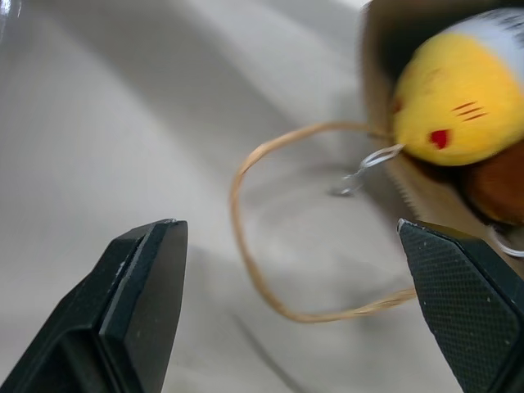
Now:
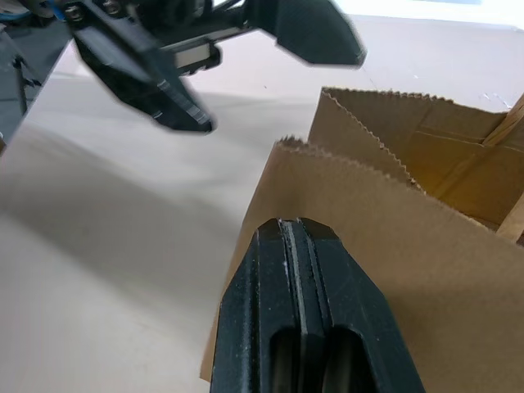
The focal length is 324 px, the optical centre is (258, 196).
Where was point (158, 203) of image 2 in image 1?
[239, 65]
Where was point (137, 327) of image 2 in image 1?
[213, 176]
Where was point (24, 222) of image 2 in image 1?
[90, 36]
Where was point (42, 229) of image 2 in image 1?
[111, 50]
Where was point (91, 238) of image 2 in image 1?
[165, 76]
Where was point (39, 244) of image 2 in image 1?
[108, 64]
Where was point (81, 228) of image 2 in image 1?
[154, 62]
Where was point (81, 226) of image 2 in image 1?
[154, 61]
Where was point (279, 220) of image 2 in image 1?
on the gripper
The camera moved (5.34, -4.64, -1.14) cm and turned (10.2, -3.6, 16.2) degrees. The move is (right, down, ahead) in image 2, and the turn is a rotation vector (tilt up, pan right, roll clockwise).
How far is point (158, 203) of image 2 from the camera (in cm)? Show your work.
In image 1: (239, 65)
Lens distortion: small
Without the rotation = (239, 65) rotated by (-10.2, 3.6, -16.2) degrees = (234, 135)
Shift in x = 234 − 158 = 76 px
Pixels from centre = 234 − 258 = -24 px
Depth = (focal length × move right − pixels from centre × move ahead) ÷ shift = (324 × 5.34 − (-24) × (-1.14)) ÷ 76 = (1730.16 − 27.36) ÷ 76 = 1702.8 ÷ 76 = 22.4 cm
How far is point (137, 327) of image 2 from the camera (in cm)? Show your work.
In image 1: (213, 176)
Lens distortion: small
Without the rotation = (213, 176) rotated by (-10.2, 3.6, -16.2) degrees = (237, 244)
Shift in x = 237 − 137 = 100 px
Pixels from centre = 237 − 258 = -21 px
Depth = (focal length × move right − pixels from centre × move ahead) ÷ shift = (324 × 5.34 − (-21) × (-1.14)) ÷ 100 = (1730.16 − 23.94) ÷ 100 = 1706.22 ÷ 100 = 17.1 cm
